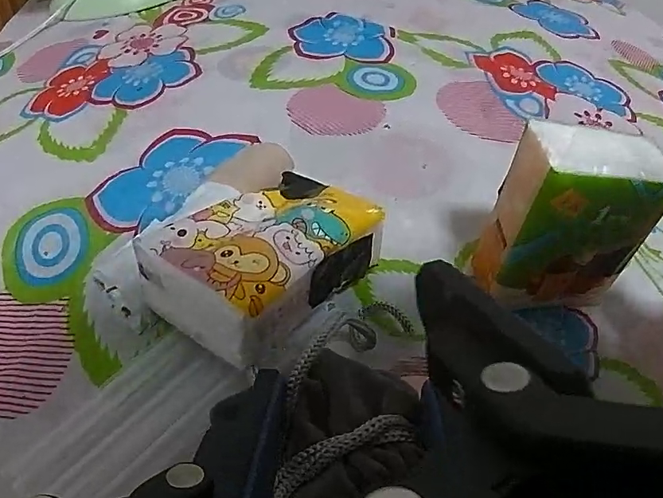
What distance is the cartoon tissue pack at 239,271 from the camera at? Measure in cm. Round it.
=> 14 cm
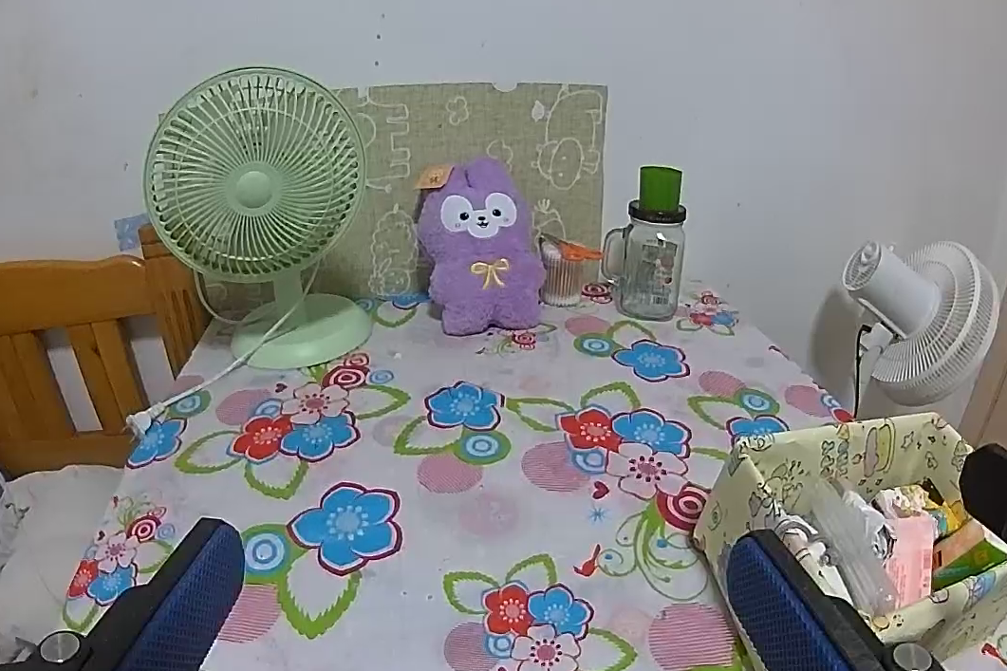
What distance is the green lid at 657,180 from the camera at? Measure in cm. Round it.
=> 66 cm
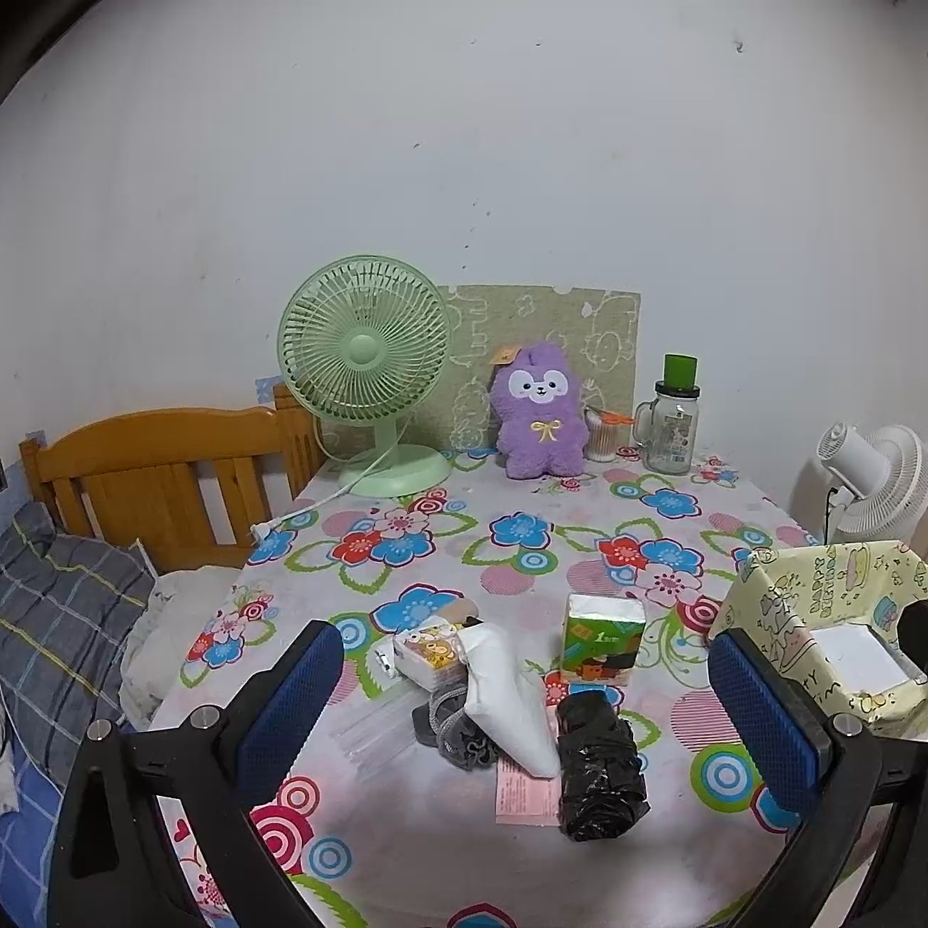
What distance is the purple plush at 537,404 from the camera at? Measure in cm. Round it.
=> 65 cm
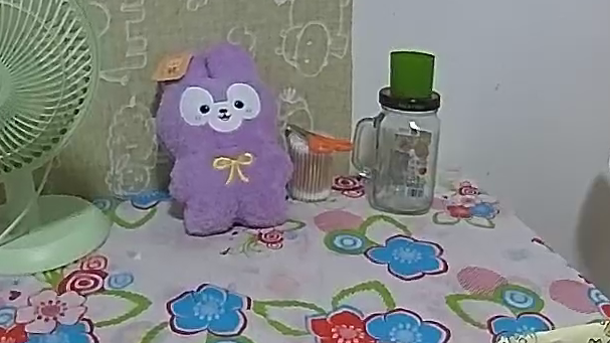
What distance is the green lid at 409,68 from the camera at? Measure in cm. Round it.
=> 66 cm
